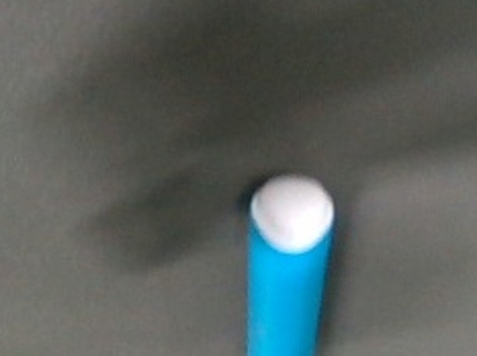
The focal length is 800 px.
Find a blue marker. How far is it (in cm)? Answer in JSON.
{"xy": [291, 213], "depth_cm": 14.5}
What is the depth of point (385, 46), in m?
0.12
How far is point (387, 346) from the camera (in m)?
0.19
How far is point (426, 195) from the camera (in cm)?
14.8
